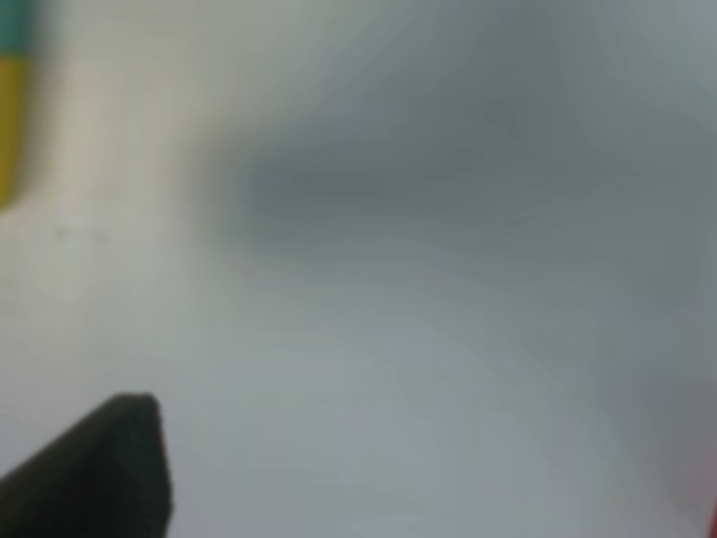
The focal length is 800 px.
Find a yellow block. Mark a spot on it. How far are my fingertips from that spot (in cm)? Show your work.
Where the fingertips would meet: at (441, 422), depth ≈ 12.0 cm
Yellow block: at (13, 65), depth ≈ 19.3 cm
Forward = object depth − fingertip depth = 19.3 − 12.0 = 7.3 cm
Right of the fingertips ≈ -10.0 cm
Down from the fingertips ≈ -6.7 cm
Straight-line distance = √(forward² + right² + down²) = √(7.3² + (-10.0)² + (-6.7)²) = 14.1 cm
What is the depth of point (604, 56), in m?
0.216
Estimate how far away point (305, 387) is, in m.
0.224
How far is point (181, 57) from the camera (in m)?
0.202
